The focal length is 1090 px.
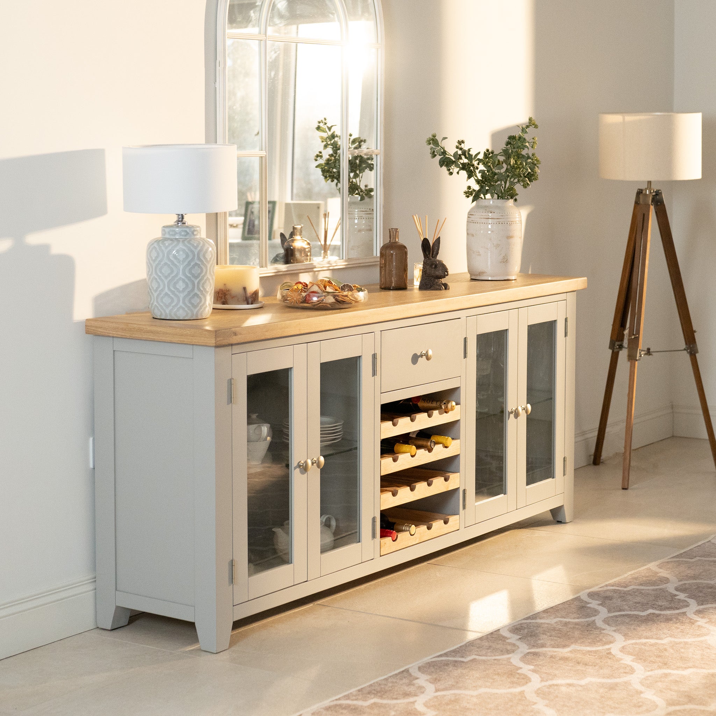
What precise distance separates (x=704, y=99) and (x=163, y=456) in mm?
4030

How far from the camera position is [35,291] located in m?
3.03

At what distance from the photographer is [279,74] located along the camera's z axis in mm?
3609

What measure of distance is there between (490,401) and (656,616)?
3.36 ft

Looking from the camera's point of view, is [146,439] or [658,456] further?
[658,456]

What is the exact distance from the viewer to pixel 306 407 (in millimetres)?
3213

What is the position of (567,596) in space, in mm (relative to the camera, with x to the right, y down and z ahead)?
(671, 764, 3480)

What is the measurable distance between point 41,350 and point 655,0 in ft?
13.2

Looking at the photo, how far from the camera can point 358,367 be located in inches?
133

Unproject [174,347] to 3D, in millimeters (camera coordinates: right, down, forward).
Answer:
(-504, -29, 2982)

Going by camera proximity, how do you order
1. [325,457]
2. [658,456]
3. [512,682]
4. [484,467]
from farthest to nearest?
[658,456] → [484,467] → [325,457] → [512,682]

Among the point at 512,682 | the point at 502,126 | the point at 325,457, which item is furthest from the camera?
the point at 502,126

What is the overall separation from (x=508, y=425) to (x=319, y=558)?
1.06m

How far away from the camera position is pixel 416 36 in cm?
422

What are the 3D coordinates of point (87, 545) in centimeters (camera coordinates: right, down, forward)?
(-81, 56, 324)

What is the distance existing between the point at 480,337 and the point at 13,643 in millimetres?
1858

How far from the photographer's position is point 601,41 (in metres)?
5.25

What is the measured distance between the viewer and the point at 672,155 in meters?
4.85

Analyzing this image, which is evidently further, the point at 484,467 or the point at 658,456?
the point at 658,456

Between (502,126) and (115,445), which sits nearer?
(115,445)

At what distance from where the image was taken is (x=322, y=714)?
8.63 ft

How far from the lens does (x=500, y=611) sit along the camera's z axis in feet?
11.0

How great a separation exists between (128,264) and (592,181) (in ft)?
9.18
